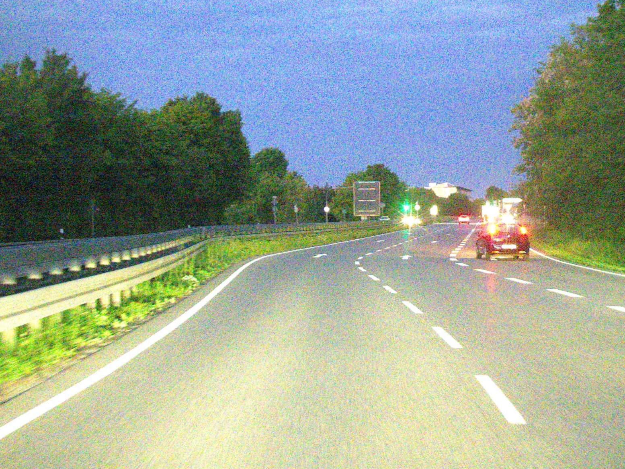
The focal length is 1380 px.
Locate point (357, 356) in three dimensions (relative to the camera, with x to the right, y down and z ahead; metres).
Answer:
(0.52, 1.37, 15.55)

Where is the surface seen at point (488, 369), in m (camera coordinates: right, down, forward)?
(1.86, 1.41, 14.49)

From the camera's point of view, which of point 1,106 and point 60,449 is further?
point 1,106

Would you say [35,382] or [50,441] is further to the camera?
[35,382]

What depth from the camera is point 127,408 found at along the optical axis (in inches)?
434

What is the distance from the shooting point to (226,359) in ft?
48.7

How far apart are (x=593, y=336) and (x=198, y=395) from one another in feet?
28.6

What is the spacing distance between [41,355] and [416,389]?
13.2 ft

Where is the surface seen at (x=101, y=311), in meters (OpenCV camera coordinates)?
(-3.02, 1.09, 19.66)

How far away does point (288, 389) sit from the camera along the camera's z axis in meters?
12.5

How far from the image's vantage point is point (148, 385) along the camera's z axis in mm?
12428

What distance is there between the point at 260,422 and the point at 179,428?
0.72 metres

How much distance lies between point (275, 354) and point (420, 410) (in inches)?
175

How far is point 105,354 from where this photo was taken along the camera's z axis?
49.6 feet

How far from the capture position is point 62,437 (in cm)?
953

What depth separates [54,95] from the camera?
70079 millimetres

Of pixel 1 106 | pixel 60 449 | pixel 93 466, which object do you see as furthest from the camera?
pixel 1 106

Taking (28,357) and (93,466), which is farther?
(28,357)

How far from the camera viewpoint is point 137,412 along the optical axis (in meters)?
10.7

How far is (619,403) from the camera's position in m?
11.9

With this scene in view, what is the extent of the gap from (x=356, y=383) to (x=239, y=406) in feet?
6.36

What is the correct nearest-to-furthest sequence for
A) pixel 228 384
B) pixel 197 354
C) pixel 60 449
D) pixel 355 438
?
1. pixel 60 449
2. pixel 355 438
3. pixel 228 384
4. pixel 197 354

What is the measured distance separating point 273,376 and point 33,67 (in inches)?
2345
